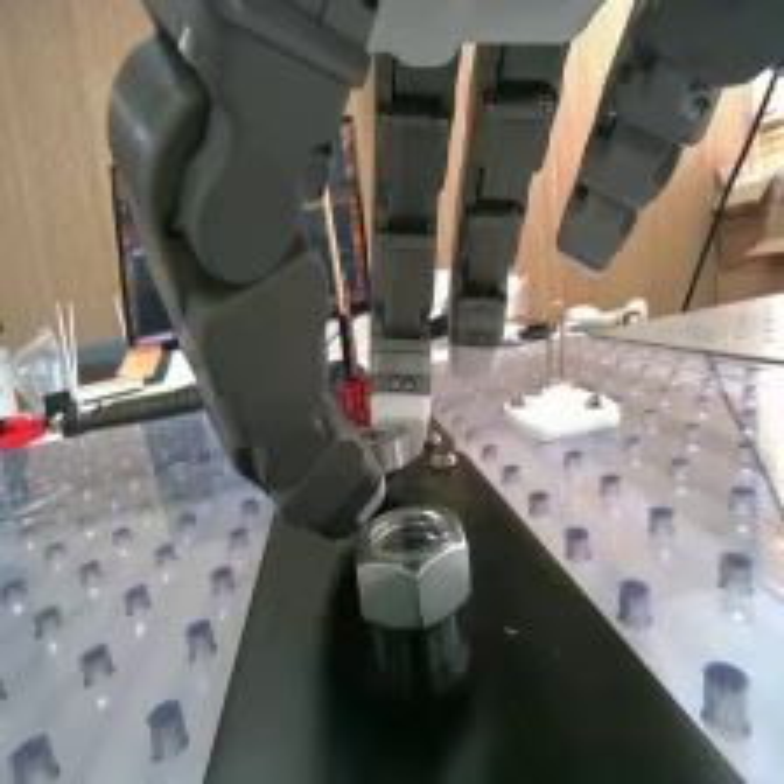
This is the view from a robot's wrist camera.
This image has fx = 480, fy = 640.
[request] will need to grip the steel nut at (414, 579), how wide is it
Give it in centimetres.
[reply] 1.8 cm
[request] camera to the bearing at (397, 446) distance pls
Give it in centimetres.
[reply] 14.5 cm
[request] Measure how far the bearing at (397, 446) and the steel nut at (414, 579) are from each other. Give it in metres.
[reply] 0.072 m
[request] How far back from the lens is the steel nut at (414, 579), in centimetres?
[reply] 7.4 cm
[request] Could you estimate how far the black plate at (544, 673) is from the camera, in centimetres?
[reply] 7.8 cm
